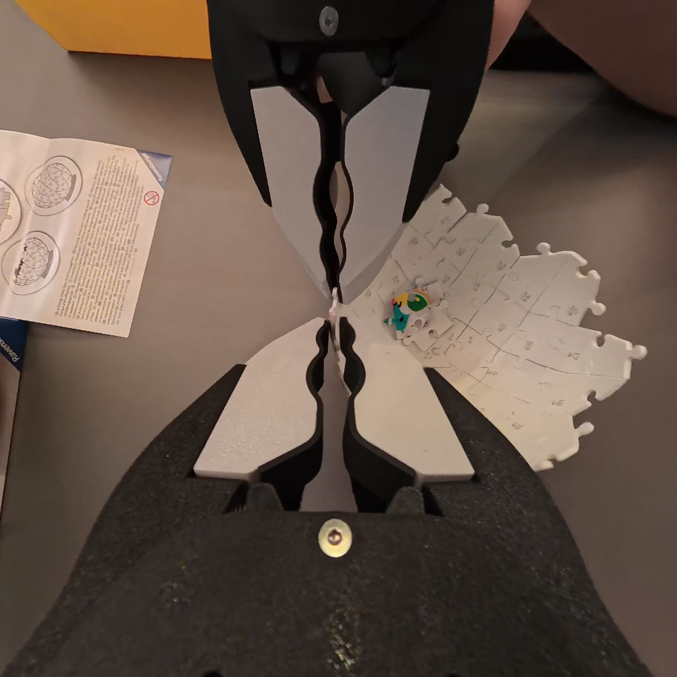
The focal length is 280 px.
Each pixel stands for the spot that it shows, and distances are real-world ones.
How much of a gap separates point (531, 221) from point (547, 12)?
11.6 centimetres

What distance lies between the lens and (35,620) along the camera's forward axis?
0.193 m

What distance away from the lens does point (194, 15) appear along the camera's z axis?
199 millimetres

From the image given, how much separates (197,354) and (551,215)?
27.9 centimetres

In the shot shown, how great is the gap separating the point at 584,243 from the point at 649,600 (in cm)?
23.5

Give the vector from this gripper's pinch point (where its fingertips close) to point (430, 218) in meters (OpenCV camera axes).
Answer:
(0.053, -0.060, 0.018)

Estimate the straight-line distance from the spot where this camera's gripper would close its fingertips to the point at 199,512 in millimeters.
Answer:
101

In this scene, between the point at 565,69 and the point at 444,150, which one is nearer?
the point at 444,150

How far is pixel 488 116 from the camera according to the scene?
0.219 m

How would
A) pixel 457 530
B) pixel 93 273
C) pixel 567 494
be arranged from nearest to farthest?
1. pixel 457 530
2. pixel 567 494
3. pixel 93 273

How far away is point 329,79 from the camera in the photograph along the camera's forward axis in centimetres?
10.8

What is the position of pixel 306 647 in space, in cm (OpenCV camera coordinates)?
(-0.4, 4.2, 3.8)

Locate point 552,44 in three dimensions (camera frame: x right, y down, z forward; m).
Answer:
(0.155, -0.213, 0.206)

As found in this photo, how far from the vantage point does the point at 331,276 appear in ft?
0.465

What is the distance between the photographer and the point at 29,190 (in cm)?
22.7

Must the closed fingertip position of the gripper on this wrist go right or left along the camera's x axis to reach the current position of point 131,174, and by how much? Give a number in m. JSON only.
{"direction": "left", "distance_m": 0.164}

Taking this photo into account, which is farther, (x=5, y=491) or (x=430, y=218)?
(x=5, y=491)

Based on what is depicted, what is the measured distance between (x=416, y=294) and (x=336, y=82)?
4.50 inches

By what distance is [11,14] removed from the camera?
24.7 centimetres

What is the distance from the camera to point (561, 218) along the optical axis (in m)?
0.208

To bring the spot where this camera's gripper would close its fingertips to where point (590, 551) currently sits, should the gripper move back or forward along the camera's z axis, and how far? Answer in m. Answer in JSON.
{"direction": "forward", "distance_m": 0.039}

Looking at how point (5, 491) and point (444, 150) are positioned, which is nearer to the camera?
point (444, 150)

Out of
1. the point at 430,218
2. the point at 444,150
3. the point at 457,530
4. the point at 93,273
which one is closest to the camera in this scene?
the point at 457,530

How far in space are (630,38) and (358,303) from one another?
0.221m

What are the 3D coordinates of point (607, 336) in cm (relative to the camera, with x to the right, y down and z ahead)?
(11.8, -0.1, 12.5)

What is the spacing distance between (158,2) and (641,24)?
0.300 meters

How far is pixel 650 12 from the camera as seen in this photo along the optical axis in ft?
0.514
